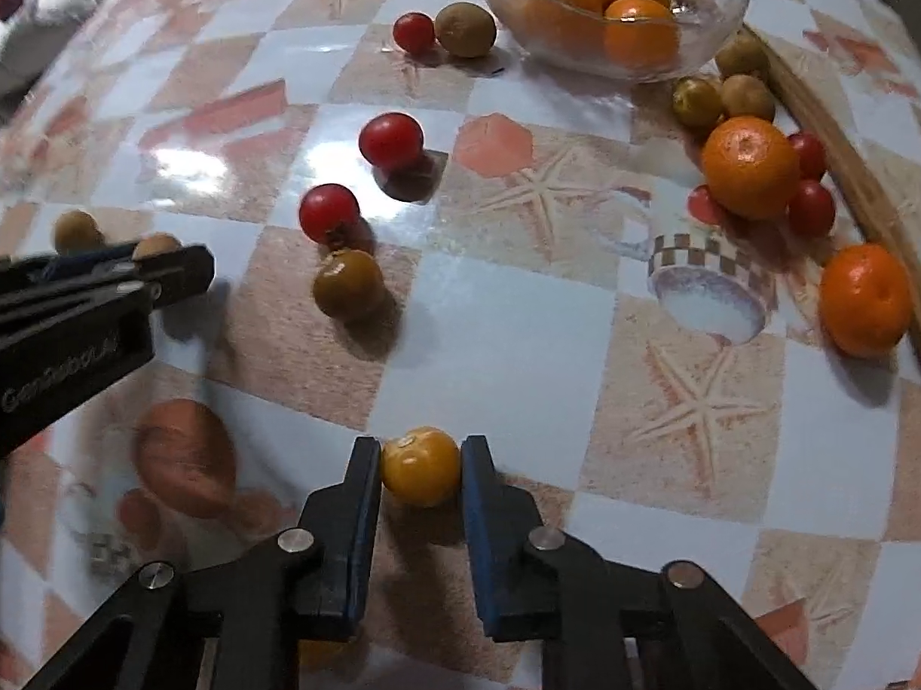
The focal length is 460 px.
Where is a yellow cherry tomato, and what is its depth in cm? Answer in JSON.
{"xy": [422, 462], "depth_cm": 11.3}
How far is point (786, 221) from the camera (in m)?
0.134
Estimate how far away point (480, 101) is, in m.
0.173
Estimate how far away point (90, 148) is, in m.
0.226
